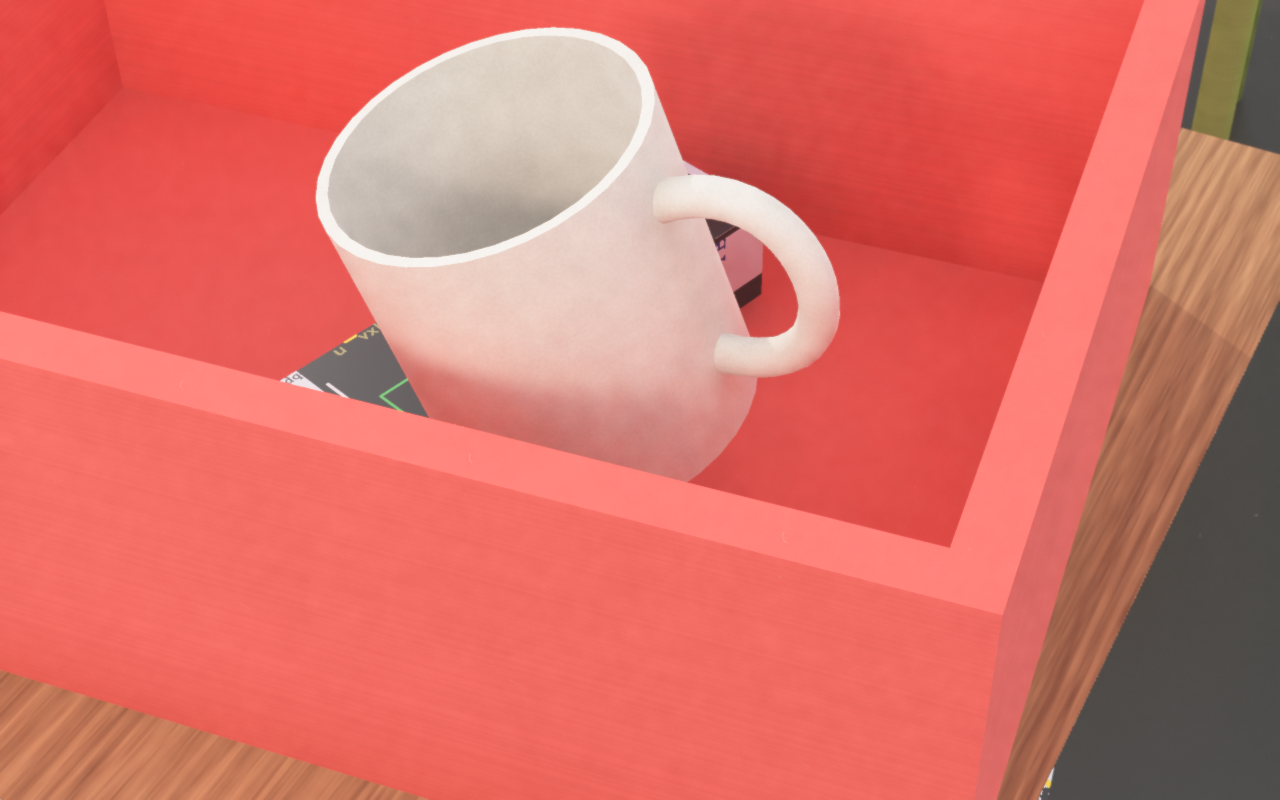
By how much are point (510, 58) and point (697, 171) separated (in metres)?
0.133

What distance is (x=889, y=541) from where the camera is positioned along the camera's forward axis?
421 mm

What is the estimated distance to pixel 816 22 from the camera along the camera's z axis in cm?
62.8

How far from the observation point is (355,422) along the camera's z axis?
0.449m

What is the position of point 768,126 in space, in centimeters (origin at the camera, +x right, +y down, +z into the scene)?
(4.1, -8.6, 66.0)

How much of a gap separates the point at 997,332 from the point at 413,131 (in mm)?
209

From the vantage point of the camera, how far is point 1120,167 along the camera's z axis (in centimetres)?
51.1

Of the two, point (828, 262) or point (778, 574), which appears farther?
point (828, 262)

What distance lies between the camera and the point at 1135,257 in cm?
55.6

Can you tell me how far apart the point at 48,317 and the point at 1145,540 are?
1.121 ft

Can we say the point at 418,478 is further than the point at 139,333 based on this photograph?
No

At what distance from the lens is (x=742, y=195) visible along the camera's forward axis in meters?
0.473

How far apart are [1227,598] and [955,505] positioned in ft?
3.225

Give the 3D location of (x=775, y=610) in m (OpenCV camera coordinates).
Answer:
(0.028, 0.043, 0.429)

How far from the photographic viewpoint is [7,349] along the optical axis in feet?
1.535

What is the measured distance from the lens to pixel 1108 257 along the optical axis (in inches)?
19.13

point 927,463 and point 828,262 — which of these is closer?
point 828,262
